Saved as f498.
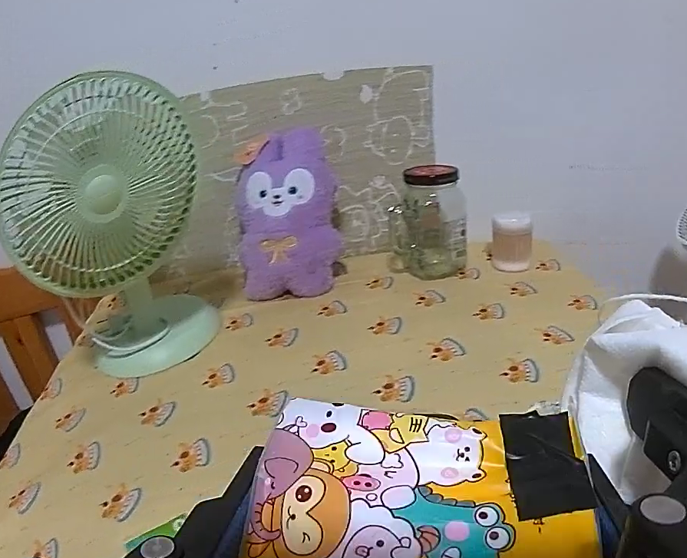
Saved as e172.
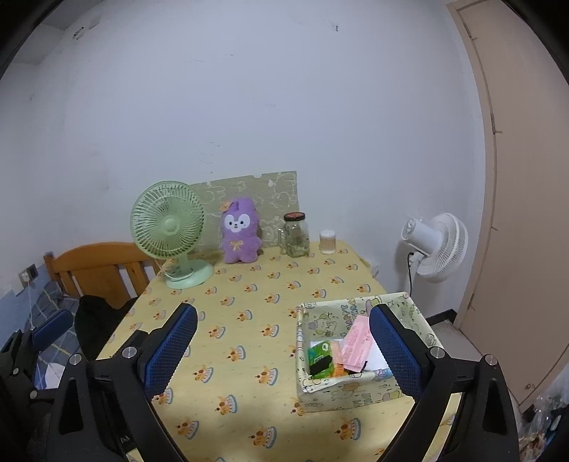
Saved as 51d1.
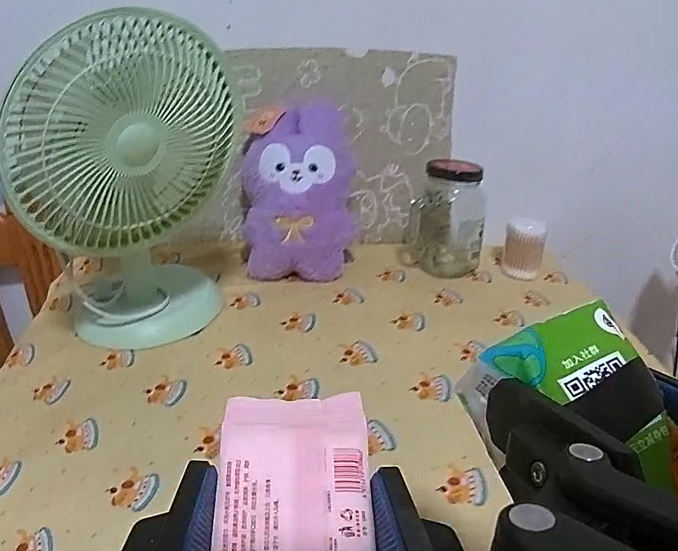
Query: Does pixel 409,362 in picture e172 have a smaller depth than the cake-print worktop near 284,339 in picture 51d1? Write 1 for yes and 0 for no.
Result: 1
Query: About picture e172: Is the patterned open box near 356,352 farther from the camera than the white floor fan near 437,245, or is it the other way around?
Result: The white floor fan.
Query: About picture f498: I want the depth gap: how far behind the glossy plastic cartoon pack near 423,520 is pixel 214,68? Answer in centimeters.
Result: 52.2 cm.
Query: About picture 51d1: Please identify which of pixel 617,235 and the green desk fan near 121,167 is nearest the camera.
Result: The green desk fan near 121,167.
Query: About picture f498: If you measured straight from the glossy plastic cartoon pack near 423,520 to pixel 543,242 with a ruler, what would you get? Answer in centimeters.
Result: 68.8 cm.
